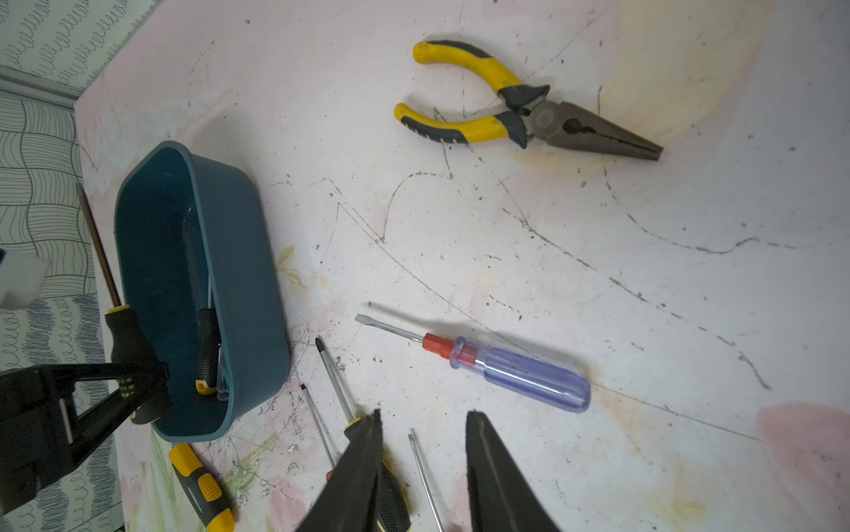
The gripper needs to line up with the screwdriver near 544,381; what side-to-side move does that take? A rough figure will do. Don't use digits.
Seven centimetres right

Does the teal storage box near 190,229 sit on the left-hand side of the gripper in this picture? (Y/N)
Y

Estimate how much forward motion is left before the fingertips draw level with the teal storage box. A rough figure will do. Don't use digits.
Twenty-seven centimetres

How far should I advance the hand so its fingertips are level with the screwdriver near 544,381? A rough figure will do. Don't use digits.
Six centimetres

